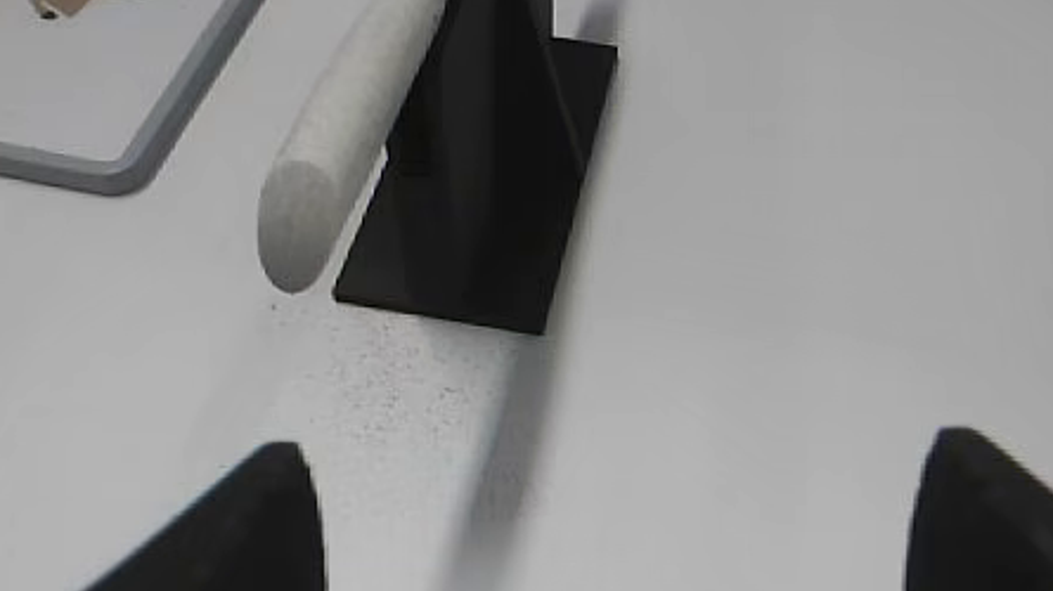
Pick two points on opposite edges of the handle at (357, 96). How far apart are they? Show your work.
Real size ≈ 2.0 cm
Endpoints: (323, 79), (395, 115)
Apparent size = √((395 - 323)² + (115 - 79)²) = 80 px
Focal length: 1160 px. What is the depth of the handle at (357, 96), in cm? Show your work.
Depth = focal length · real size / apparent size = 1160 · 2.0 / 80 = 29.0 cm
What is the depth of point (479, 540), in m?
0.369
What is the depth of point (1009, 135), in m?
0.494
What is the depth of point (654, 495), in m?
0.381
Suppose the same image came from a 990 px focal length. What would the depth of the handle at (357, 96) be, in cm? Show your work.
Depth = focal length · real size / apparent size = 990 · 2.0 / 80 = 24.8 cm
